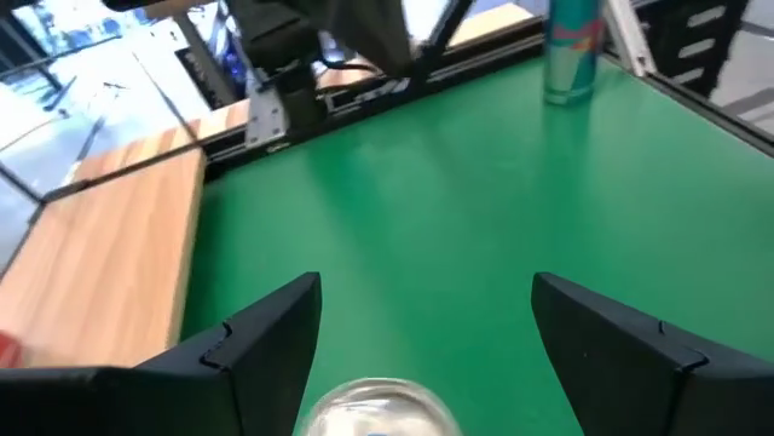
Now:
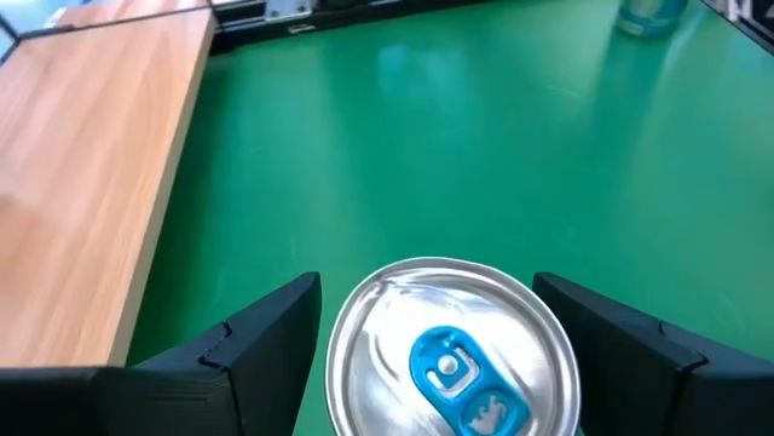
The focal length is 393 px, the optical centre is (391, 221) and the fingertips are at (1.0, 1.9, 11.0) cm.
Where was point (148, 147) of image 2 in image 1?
[158, 285]
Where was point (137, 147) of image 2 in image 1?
[149, 286]
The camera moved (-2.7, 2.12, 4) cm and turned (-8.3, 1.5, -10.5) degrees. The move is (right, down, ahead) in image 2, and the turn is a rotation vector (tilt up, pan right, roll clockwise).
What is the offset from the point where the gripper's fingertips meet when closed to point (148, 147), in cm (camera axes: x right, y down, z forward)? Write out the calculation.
Match in image 1: (158, 285)
Lens distortion: small
Without the rotation = (158, 285) rotated by (8.3, -1.5, 10.5) degrees = (142, 184)
Disparity in y = 184 − 147 = 37 px
Pixels from centre = 184 − 221 = -37 px
Depth = (focal length × move down − pixels from centre × move ahead) / disparity = (393 × 2.12 − (-37) × 4) / 37 = (833.16 − (-148)) / 37 = 981.16 / 37 = 26.5 cm
Right of the camera ≈ -16.6 cm
Down from the camera ≈ -5.1 cm
Offset = (right, down, depth) − fingertips = (-16.6, -5.1, 26.5) − (1.0, 1.9, 11.0) = (-17.6, -7.0, 15.5) cm
Would the fingertips close on that exact spot? no
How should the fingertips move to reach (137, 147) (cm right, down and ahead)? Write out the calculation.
Match in image 1: (149, 286)
Lens distortion: small
Without the rotation = (149, 286) rotated by (8.3, -1.5, 10.5) degrees = (133, 183)
Disparity in y = 183 − 147 = 36 px
Pixels from centre = 183 − 221 = -38 px
Depth = (focal length × move down − pixels from centre × move ahead) / disparity = (393 × 2.12 − (-38) × 4) / 36 = (833.16 − (-152)) / 36 = 985.16 / 36 = 27.4 cm
Right of the camera ≈ -17.9 cm
Down from the camera ≈ -5.2 cm
Offset = (right, down, depth) − fingertips = (-17.9, -5.2, 27.4) − (1.0, 1.9, 11.0) = (-18.9, -7.1, 16.4) cm
Would the fingertips close on that exact spot? no
